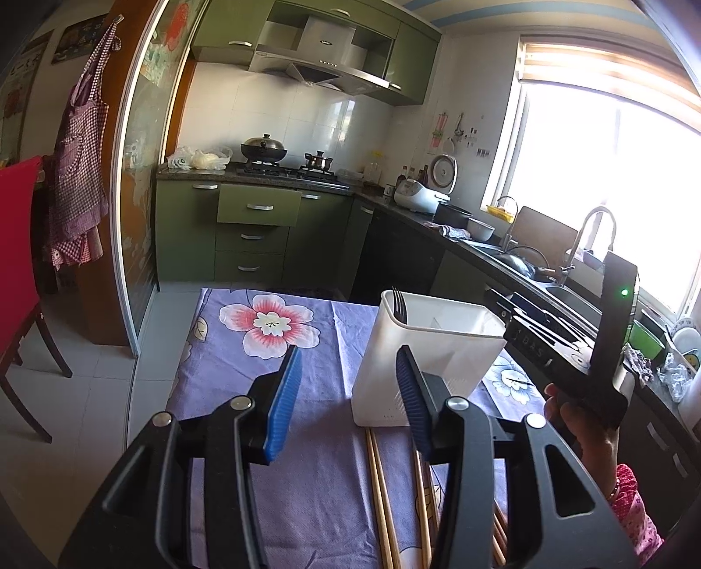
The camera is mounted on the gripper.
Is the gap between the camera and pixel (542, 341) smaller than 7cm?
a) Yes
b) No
b) No

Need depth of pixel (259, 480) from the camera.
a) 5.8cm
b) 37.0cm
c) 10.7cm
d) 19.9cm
d) 19.9cm

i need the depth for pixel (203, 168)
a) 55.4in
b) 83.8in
a) 55.4in

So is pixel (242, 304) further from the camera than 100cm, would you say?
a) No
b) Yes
a) No

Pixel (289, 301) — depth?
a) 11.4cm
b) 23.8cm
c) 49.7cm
c) 49.7cm

